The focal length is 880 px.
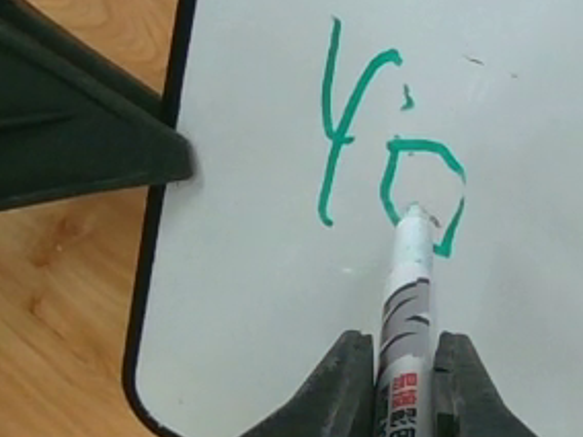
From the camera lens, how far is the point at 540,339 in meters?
0.24

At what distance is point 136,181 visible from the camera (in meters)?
0.28

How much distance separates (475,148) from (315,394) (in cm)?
12.9

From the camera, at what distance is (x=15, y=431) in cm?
36.1

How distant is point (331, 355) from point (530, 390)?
0.13 metres

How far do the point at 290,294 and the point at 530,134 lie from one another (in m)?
0.09

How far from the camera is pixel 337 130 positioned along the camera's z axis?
0.25 meters

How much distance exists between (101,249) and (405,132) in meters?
0.20

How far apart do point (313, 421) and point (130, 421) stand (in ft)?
0.88

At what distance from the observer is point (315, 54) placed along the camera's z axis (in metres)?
0.24

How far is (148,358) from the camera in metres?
0.32

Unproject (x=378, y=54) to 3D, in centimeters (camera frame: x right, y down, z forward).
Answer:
(2.4, -4.3, 23.4)

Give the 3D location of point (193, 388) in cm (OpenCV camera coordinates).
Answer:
(-3.2, 5.8, 31.0)

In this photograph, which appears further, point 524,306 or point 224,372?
point 224,372

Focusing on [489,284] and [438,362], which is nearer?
[438,362]

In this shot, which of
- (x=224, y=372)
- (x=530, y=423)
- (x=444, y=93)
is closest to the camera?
(x=444, y=93)

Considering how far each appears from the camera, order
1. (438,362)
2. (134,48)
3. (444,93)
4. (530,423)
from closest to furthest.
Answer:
(438,362), (444,93), (530,423), (134,48)

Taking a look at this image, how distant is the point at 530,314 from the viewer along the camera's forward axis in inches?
9.32

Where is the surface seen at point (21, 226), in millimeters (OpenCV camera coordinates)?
(-114, 4, 407)

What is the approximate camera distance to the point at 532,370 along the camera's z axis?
242 millimetres

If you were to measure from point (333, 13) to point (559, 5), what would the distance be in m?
0.06

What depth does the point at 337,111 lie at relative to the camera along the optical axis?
0.808 feet

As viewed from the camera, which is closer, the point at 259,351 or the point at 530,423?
the point at 530,423
